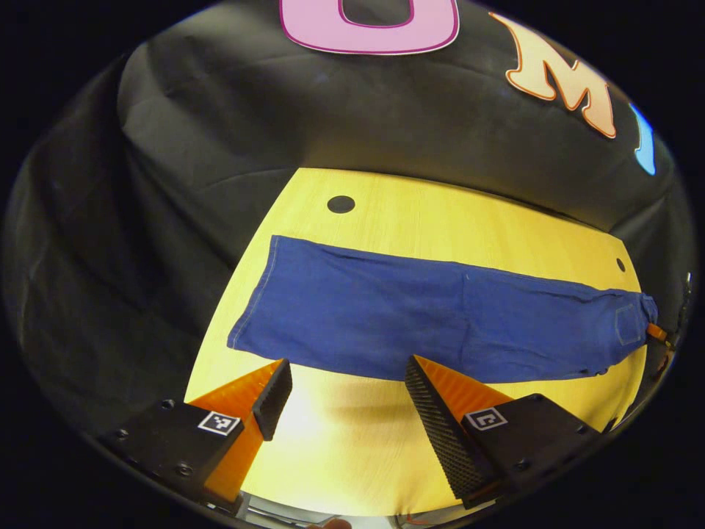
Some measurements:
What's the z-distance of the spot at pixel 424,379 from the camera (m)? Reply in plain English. Looking through the camera, the spot at pixel 424,379 is about 0.106 metres away.
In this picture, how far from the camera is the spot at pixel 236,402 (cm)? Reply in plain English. The spot at pixel 236,402 appears at a camera distance of 7.8 centimetres.
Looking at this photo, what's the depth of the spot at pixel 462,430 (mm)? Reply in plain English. Relative to the camera, the spot at pixel 462,430 sits at a depth of 58 millimetres.
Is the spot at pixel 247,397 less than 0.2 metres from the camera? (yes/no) yes
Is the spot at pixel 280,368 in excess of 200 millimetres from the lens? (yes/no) no
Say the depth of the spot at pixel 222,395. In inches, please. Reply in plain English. From the lens, the spot at pixel 222,395 is about 3.2 inches away.
